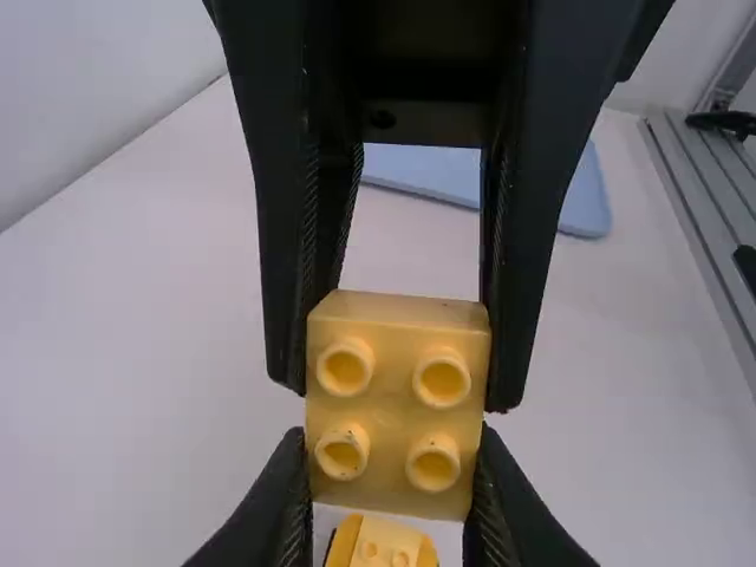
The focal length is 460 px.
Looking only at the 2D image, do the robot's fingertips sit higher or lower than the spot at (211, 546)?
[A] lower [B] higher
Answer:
[B] higher
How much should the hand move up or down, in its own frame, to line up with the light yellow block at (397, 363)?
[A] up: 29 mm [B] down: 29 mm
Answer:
[A] up: 29 mm
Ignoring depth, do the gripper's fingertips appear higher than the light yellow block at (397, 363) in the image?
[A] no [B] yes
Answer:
[A] no
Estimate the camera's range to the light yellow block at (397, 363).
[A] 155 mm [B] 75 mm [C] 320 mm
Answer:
[B] 75 mm
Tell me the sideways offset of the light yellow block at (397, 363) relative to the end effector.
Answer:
right: 1 mm
